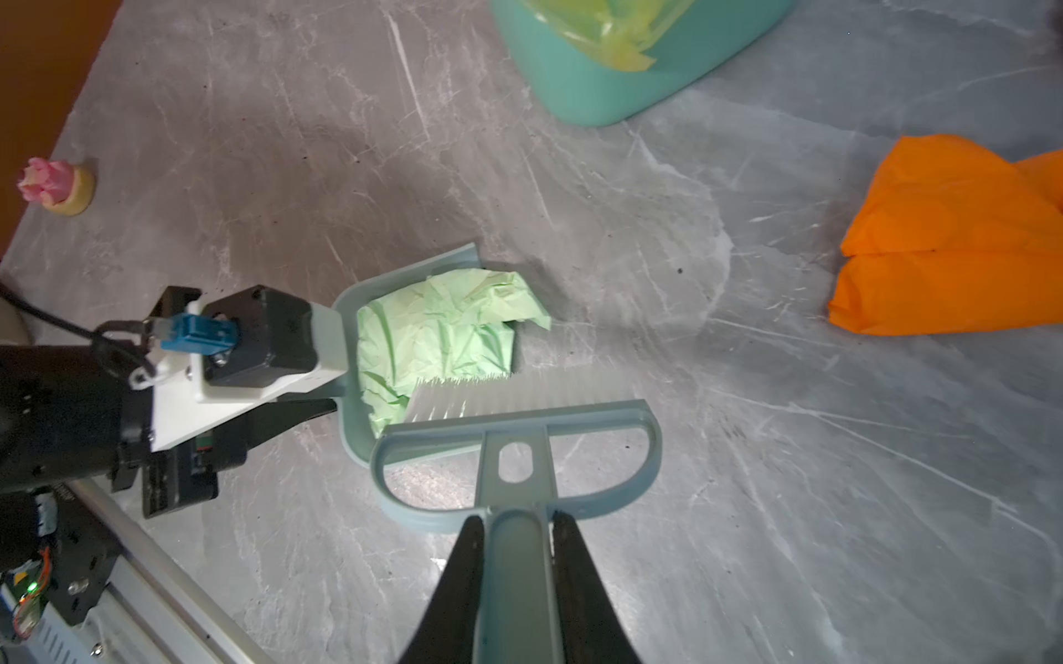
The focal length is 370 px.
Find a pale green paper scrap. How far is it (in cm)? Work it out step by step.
Pixel: (433, 330)
Opposite edges: (358, 376), (533, 293)
Span in the image = sqrt((533 - 358)^2 + (376 - 293)^2) = 194 px
Actual span: about 13.5 cm
Depth = focal length * actual span / span in the image = 370 * 13.5 / 194 = 25.7 cm
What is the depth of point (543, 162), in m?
0.27
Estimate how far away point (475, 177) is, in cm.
28.4
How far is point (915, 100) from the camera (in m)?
0.21
